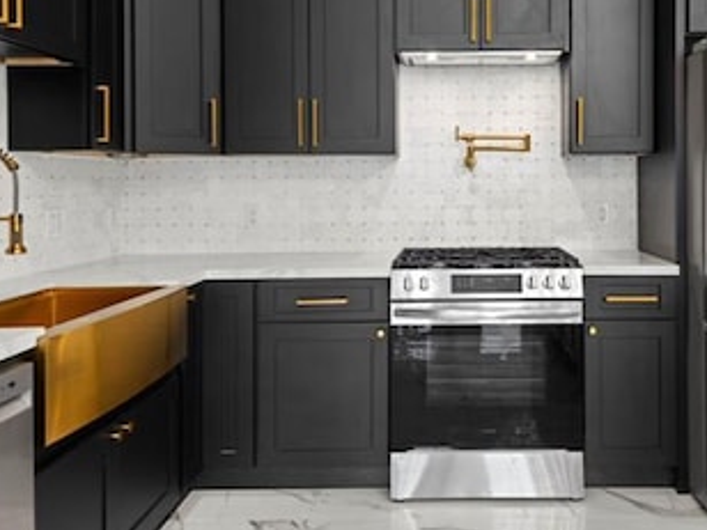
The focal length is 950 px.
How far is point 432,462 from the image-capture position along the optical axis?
12.0 feet

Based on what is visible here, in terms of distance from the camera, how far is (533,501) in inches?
143

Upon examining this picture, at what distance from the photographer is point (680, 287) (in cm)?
357

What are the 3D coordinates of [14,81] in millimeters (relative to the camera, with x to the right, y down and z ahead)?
(-1193, -656, 3497)

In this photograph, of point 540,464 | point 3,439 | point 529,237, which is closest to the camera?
point 3,439

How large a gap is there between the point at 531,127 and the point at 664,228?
84 cm

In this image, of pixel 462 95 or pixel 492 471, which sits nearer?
pixel 492 471

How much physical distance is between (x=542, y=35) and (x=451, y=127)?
0.66m

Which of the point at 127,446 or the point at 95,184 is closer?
the point at 127,446

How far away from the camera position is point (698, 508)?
11.4 ft

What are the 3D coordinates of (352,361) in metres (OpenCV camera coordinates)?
(0.00, 0.38, 3.77)

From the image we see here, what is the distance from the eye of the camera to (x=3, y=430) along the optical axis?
2057 millimetres

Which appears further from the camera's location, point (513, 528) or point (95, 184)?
point (95, 184)

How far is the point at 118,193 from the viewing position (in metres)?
4.46

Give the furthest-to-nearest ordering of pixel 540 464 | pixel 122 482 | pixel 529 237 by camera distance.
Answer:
pixel 529 237
pixel 540 464
pixel 122 482

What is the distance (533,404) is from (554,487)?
33cm

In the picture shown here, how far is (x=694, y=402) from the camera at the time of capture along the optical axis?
351 centimetres

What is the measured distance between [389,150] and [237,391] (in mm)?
1171

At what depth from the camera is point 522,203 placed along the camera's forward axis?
433 cm

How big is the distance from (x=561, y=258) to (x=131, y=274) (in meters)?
1.66

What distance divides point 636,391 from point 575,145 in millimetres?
1049

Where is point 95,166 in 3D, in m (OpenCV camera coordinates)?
(-1.11, -0.43, 4.25)

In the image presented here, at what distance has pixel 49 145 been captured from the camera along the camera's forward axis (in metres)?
3.50
